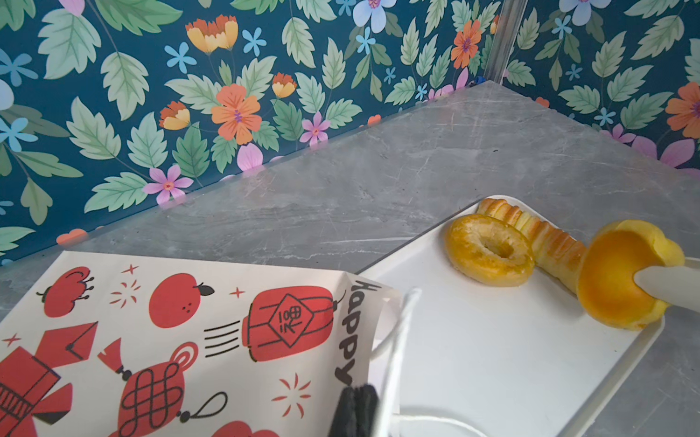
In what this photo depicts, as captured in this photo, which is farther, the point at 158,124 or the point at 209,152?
the point at 209,152

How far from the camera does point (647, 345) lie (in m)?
0.285

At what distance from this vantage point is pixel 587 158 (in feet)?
1.654

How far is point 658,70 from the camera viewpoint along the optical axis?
0.507m

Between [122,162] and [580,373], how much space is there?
0.567 metres

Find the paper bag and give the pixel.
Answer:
(163,354)

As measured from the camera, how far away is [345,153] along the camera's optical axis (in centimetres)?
52.4

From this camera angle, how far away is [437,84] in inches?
26.18

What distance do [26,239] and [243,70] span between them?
0.336 m

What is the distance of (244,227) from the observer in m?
0.417

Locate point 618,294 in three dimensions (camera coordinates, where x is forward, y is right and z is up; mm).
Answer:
(256, 230, -61)

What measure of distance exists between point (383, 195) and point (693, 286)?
0.320 metres

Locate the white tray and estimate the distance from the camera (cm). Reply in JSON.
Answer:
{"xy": [489, 354], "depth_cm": 29.3}

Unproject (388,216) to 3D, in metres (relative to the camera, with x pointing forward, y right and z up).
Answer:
(0.424, 0.053, 0.002)

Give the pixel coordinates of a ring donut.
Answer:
(489, 251)

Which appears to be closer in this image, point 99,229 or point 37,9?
point 37,9

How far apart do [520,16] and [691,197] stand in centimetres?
44.7

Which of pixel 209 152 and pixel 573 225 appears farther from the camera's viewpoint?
pixel 209 152

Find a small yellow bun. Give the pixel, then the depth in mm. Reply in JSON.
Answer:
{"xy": [619, 272], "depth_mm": 254}

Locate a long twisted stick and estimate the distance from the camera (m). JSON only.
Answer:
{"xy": [541, 238], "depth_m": 0.354}

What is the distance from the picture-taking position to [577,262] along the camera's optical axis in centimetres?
32.8

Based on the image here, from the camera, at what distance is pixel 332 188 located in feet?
1.525
